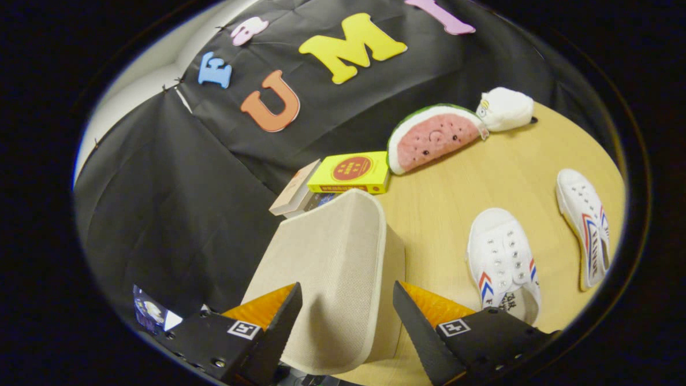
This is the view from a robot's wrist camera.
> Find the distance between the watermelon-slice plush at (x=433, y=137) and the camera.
40.8 cm
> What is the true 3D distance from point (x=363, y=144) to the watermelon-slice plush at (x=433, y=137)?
41.1 cm
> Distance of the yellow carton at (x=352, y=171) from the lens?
56.3 cm
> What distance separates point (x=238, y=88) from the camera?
73.2 cm
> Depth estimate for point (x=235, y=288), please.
76.7 cm
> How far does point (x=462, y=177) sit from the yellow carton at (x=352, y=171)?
31.6 cm
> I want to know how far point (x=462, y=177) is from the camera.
37.0 cm
